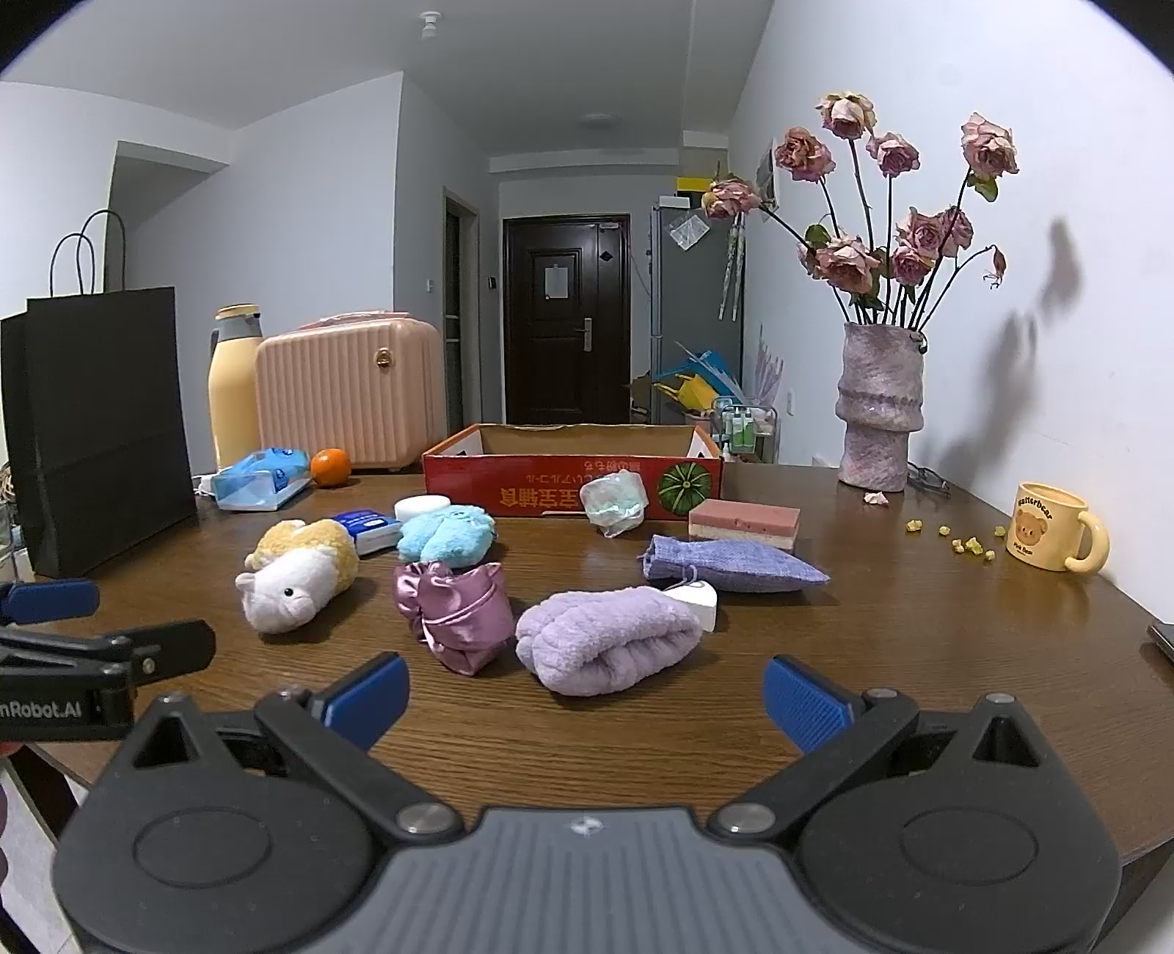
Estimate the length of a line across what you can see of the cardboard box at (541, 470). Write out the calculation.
Actual span ≈ 32.7 cm
Opposite edges: (423, 470), (720, 472)
Span in the image = √((720 - 423)² + (472 - 470)²) = 297 px
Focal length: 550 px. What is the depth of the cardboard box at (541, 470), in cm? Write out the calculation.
Distance from the camera = focal length × actual span / span in the image = 550 × 32.7 / 297 = 60.6 cm
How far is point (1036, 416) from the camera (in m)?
0.554
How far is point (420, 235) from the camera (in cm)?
300.4
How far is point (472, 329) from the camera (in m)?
4.198
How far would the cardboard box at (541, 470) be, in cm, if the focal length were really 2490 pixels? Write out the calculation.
Distance from the camera = focal length × actual span / span in the image = 2490 × 32.7 / 297 = 274.2 cm
